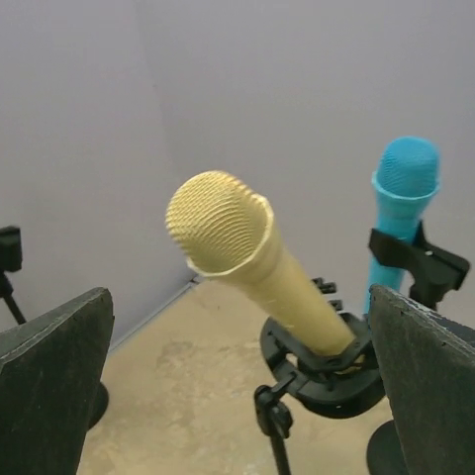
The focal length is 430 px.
To stretch a string straight from the camera to one object, which needs the longer string, the cream plastic microphone at [220, 217] or the blue microphone at [407, 185]?
the blue microphone
If we want the cream plastic microphone at [220, 217] and the blue microphone at [407, 185] less likely to touch, which way should the blue microphone at [407, 185] be nudged sideways in the picture, left or right?
right
A speaker who always confuses left and right asks for 'the right one' of the blue microphone at [407, 185] and the cream plastic microphone at [220, 217] in this picture. Which do they actually want, the blue microphone at [407, 185] or the cream plastic microphone at [220, 217]?
the cream plastic microphone
If the gripper traveled in a straight line from the camera to each object, which trip would be longer, the blue microphone at [407, 185] or the cream plastic microphone at [220, 217]?
the blue microphone
